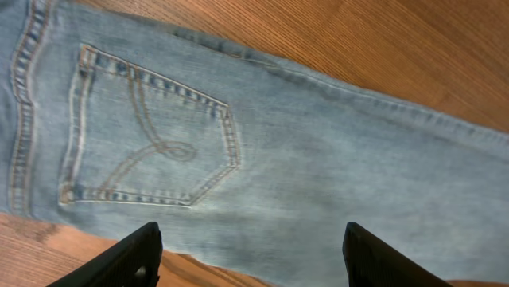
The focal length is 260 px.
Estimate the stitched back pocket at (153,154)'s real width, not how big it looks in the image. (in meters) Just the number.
0.161
